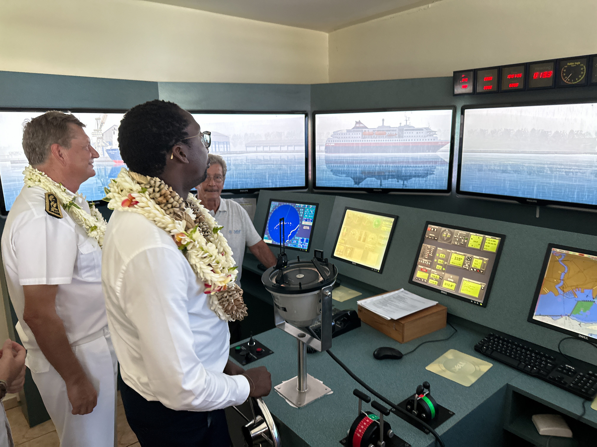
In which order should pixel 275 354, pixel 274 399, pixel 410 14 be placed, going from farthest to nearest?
pixel 410 14 → pixel 275 354 → pixel 274 399

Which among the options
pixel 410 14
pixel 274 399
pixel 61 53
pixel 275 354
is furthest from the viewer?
pixel 410 14

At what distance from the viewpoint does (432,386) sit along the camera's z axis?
1406 mm

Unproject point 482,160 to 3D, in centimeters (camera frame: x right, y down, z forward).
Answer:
(135, -46, 296)

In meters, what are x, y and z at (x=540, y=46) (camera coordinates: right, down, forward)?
(1.69, -1.24, 2.82)

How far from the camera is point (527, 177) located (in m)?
2.77

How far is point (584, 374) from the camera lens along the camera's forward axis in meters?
1.37

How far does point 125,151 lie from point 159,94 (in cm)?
230

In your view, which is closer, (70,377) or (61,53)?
(70,377)

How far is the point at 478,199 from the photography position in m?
3.12

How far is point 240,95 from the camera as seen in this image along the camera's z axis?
3.34 m

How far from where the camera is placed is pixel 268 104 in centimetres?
344

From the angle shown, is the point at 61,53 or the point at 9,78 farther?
the point at 61,53

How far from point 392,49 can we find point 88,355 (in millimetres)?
3454

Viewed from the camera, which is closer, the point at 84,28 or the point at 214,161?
the point at 214,161

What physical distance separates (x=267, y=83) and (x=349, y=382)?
2838 mm

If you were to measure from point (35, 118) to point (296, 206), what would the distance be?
1635 millimetres

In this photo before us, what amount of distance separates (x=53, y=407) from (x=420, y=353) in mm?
1459

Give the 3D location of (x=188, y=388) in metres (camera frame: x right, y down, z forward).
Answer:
(-0.25, 0.38, 0.93)

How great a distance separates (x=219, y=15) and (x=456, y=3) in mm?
1971

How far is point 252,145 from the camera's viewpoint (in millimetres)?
3346

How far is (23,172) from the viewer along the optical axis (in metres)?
1.62

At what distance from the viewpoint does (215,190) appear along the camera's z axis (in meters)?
2.48
